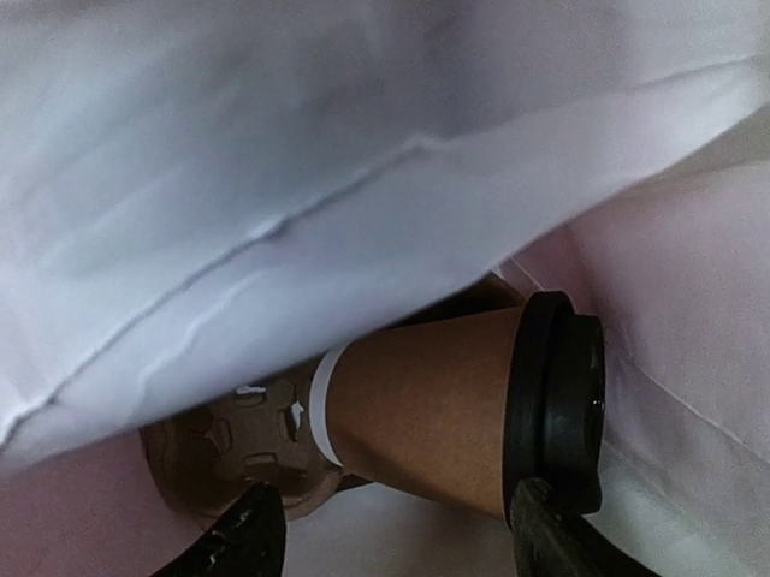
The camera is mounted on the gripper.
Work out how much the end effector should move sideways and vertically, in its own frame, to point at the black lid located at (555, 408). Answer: You'd move 1.5 inches to the right and 0.9 inches up.
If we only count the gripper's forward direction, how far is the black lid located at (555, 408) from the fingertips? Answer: Roughly 0.4 inches ahead of the tips.
